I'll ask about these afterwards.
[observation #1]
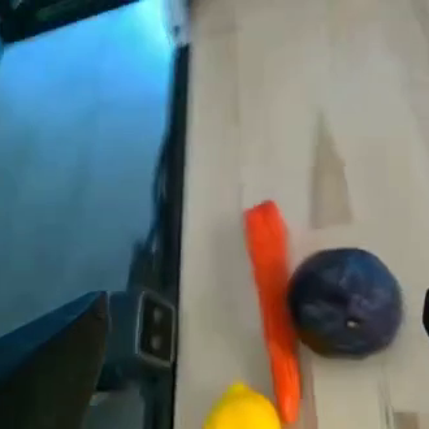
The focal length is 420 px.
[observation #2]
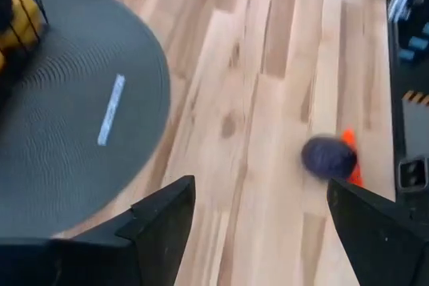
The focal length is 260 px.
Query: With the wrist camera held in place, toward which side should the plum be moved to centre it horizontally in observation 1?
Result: left
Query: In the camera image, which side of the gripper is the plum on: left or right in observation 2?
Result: right
